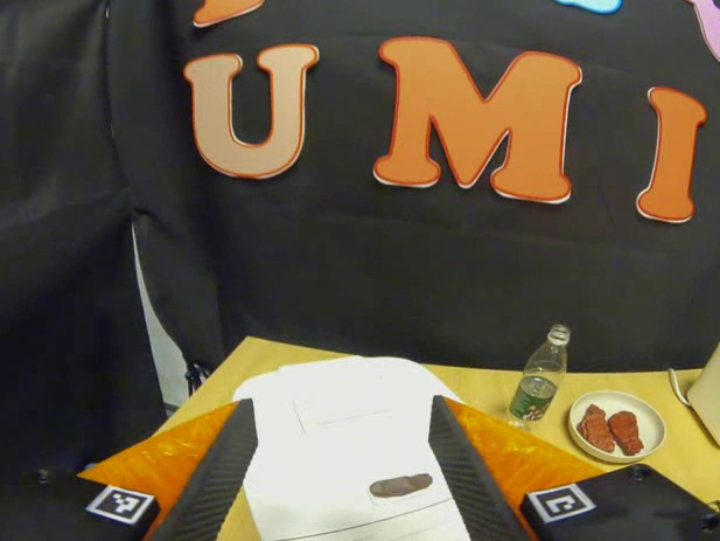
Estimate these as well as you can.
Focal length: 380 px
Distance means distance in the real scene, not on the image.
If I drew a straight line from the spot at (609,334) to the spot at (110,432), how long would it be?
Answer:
About 1285 mm
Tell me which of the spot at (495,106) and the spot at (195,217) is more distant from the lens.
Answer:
The spot at (195,217)
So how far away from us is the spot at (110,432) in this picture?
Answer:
About 772 mm
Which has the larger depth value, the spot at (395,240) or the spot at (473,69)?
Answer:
The spot at (395,240)
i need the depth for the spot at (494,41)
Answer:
About 503 mm
